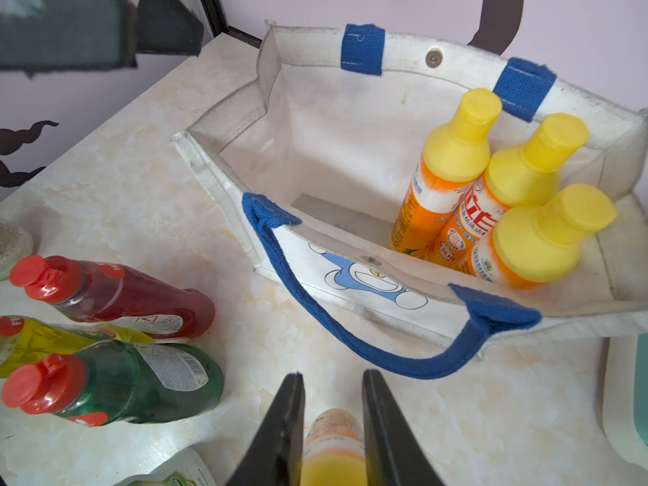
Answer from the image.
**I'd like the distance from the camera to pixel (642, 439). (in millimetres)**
266 mm or so.

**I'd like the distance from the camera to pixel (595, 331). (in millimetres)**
147 mm or so.

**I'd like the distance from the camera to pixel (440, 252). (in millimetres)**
329 mm or so.

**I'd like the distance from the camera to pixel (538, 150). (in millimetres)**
183 mm or so.

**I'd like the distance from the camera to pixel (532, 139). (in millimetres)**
185 mm or so.

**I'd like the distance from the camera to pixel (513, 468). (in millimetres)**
295 mm or so.

